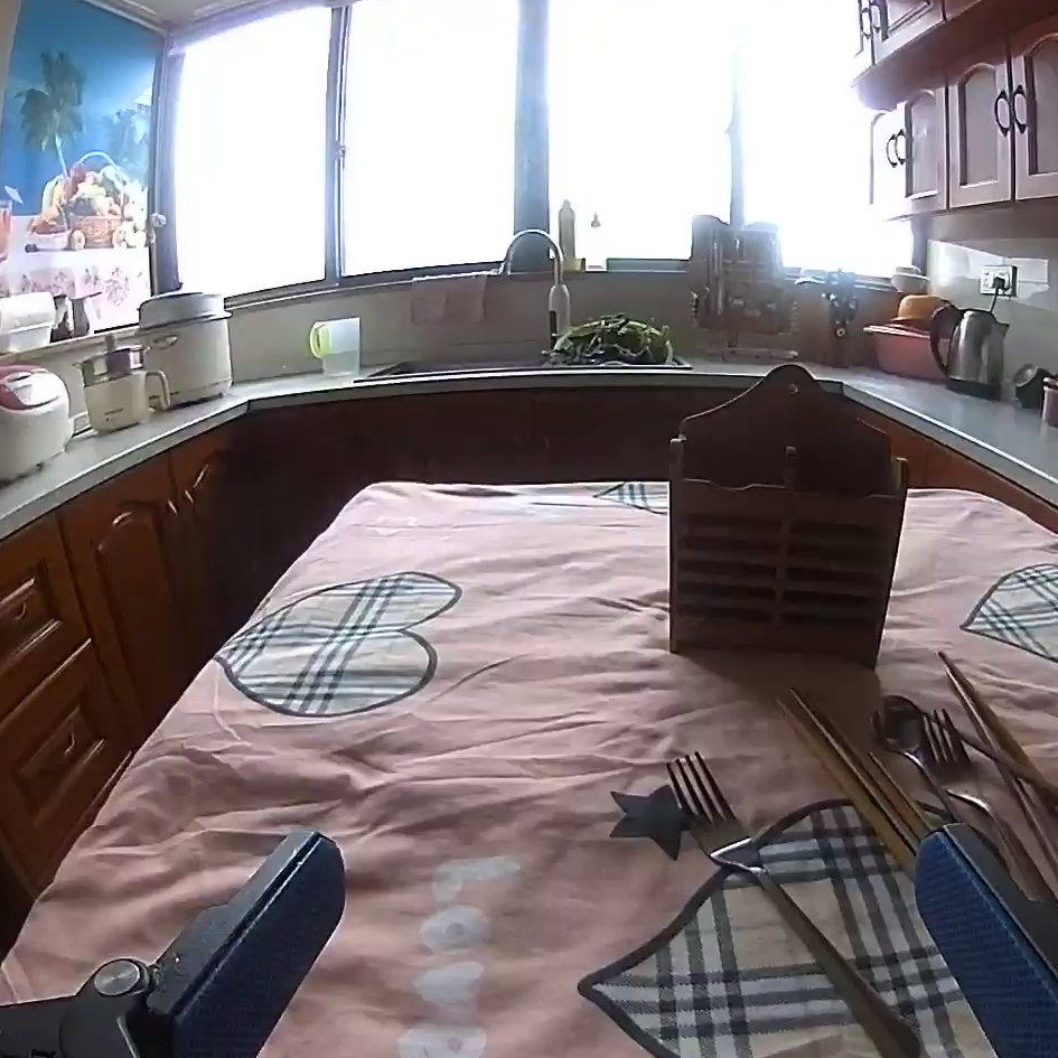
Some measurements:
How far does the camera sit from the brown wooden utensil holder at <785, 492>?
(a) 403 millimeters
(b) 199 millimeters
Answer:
(a) 403 millimeters
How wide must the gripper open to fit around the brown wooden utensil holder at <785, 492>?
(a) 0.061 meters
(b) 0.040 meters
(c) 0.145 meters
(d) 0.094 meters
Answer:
(c) 0.145 meters
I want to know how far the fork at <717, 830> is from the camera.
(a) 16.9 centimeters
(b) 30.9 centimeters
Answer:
(b) 30.9 centimeters
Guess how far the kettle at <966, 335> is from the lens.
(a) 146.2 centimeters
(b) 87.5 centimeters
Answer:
(a) 146.2 centimeters
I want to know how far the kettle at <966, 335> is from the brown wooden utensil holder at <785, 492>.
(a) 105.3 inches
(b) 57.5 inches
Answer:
(b) 57.5 inches
